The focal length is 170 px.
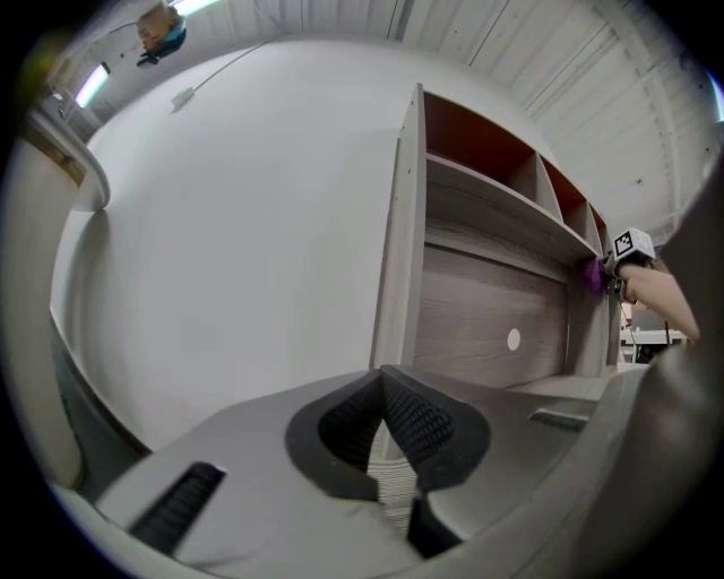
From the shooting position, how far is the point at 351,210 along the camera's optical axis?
0.952ft

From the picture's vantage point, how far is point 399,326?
0.15 metres

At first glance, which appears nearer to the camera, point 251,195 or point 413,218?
point 413,218

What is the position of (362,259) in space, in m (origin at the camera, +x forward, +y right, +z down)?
(0.280, -0.011, -0.043)

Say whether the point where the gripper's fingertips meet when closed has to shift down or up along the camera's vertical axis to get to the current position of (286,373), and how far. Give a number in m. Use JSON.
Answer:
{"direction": "down", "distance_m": 0.088}

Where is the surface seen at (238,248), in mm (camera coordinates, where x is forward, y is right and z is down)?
(254, -231, -66)

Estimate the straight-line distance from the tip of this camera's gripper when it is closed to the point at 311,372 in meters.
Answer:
0.19

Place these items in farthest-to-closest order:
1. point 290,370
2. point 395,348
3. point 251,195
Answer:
point 251,195, point 290,370, point 395,348

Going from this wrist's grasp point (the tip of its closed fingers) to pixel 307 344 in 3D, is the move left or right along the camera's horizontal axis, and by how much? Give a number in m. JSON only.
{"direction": "left", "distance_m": 0.105}

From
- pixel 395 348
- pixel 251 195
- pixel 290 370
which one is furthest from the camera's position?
pixel 251 195

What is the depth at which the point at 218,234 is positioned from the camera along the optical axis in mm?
251

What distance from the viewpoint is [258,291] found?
0.25 m

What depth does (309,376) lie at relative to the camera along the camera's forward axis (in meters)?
0.24

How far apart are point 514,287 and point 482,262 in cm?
11.0

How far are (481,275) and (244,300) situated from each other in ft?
1.44

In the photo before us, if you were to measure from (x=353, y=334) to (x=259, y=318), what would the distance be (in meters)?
0.15

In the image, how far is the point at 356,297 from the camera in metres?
0.27

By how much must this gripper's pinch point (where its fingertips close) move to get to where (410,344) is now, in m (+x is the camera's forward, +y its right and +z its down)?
(0.028, 0.027, -0.003)

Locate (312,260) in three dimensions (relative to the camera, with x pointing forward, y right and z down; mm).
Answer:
(269, -92, -41)

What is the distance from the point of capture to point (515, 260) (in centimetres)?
31.9

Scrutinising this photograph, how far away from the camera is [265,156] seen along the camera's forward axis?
284mm

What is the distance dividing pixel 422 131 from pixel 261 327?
0.38 m

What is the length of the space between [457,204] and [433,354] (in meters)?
0.26

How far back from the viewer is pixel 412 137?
0.656ft

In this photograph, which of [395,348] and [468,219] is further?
[468,219]

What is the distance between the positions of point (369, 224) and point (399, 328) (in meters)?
0.20
